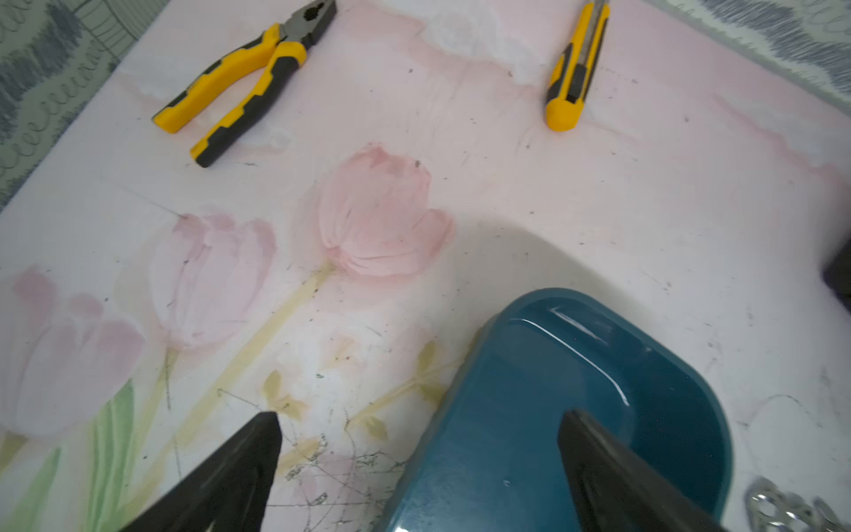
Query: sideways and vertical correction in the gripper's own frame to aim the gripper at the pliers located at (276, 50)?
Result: Left by 0.119 m and up by 0.122 m.
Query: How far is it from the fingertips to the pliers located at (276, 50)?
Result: 0.286 m.
